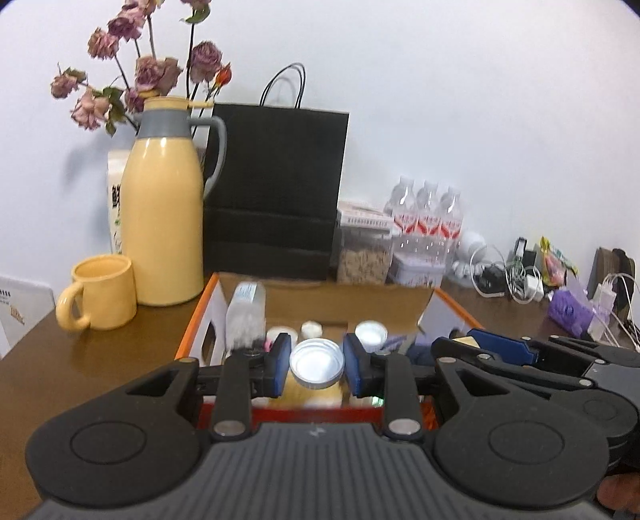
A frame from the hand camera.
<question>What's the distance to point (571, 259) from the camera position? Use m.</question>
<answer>0.773 metres</answer>
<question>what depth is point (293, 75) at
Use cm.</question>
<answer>54.4 centimetres</answer>
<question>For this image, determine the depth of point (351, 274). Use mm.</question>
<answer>575 millimetres</answer>
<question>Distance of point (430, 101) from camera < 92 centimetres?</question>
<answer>Yes</answer>
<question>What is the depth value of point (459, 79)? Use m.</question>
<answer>0.563 metres</answer>
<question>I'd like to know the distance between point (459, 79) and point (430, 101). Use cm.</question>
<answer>11.2 centimetres</answer>
